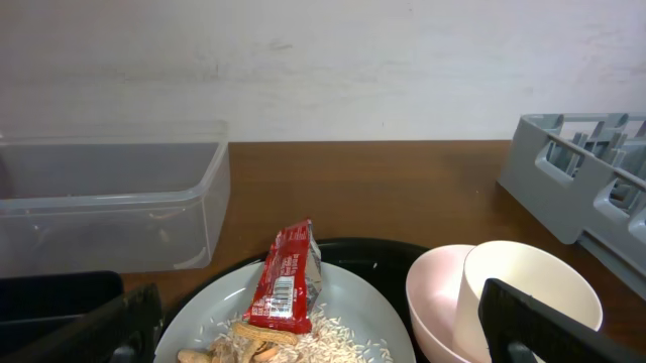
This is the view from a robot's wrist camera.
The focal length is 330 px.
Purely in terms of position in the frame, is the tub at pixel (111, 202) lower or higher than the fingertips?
higher
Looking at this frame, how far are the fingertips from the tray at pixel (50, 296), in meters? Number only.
0.299
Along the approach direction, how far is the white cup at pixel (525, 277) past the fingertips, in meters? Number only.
0.131
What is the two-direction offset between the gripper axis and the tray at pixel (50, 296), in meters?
left 0.231; down 0.136
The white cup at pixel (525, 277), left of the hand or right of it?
right
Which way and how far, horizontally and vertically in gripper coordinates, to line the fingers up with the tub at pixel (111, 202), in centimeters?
left 17.5; down 6.1
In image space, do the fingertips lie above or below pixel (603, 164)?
below
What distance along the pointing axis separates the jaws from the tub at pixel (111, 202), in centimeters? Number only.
16.3
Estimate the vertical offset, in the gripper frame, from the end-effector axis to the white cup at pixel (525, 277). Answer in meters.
down 0.113
